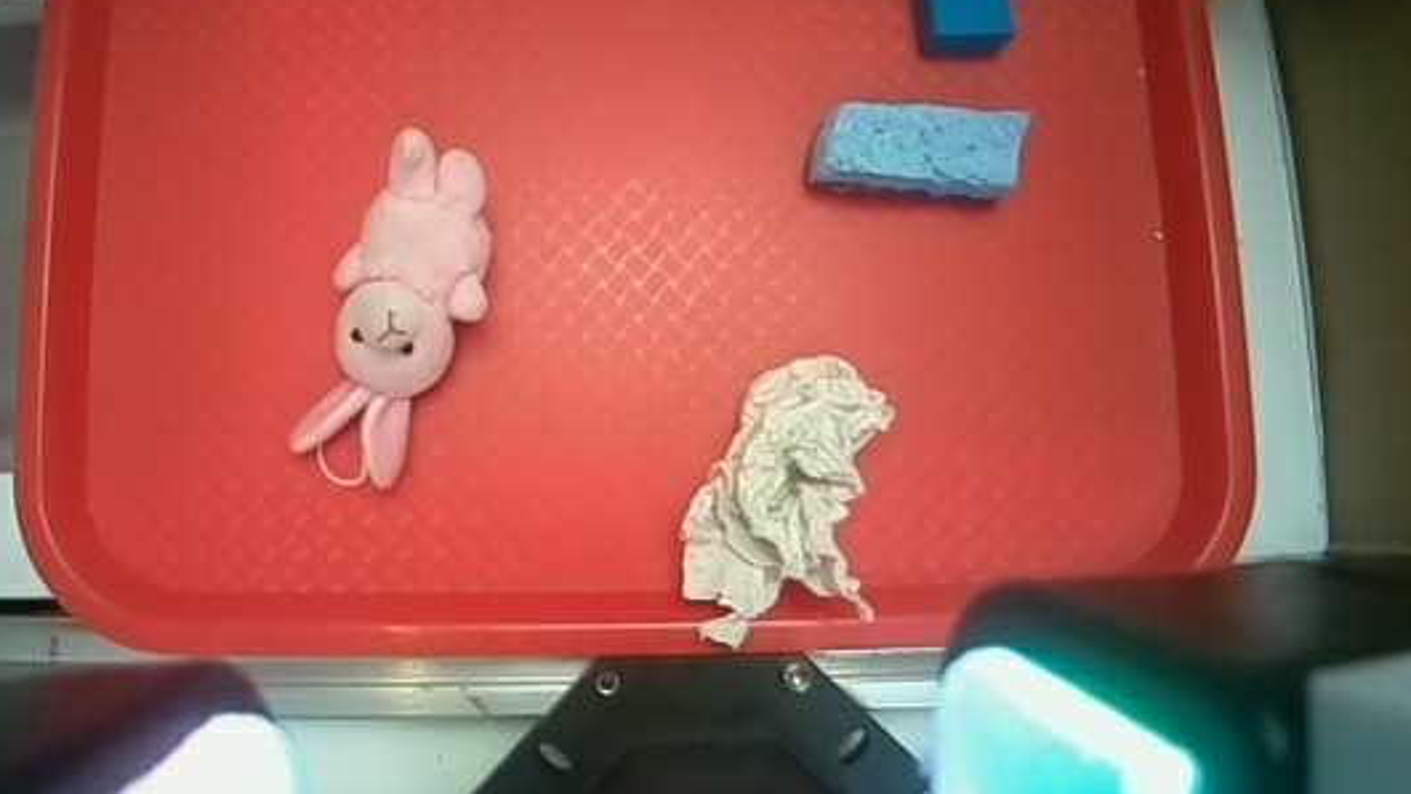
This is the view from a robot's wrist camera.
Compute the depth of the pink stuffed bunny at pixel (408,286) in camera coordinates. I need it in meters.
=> Looks like 0.279 m.
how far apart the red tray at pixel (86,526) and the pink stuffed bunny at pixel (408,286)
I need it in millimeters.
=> Estimated: 138 mm.
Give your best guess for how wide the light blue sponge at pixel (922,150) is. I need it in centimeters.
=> Somewhere near 2.9 cm.
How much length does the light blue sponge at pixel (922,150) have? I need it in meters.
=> 0.067 m, roughly.
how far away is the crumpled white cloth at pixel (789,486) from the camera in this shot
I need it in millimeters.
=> Approximately 268 mm.
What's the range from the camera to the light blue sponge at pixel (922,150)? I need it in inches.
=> Roughly 11.2 in from the viewpoint.
